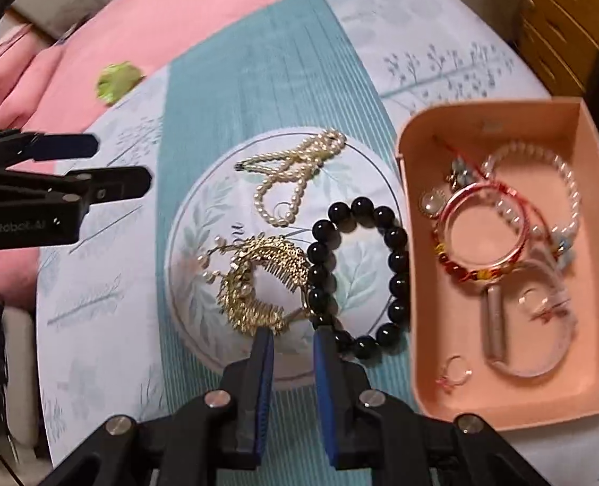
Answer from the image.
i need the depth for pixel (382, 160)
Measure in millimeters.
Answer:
222 millimetres
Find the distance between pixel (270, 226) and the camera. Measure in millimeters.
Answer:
241 millimetres
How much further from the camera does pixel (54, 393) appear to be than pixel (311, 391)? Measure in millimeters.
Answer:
106 millimetres
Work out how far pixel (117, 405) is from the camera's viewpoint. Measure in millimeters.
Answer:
252 millimetres
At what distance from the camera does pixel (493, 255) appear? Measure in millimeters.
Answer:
173 millimetres
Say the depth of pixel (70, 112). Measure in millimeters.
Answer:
841 millimetres
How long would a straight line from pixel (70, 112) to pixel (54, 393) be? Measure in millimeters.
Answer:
960 millimetres
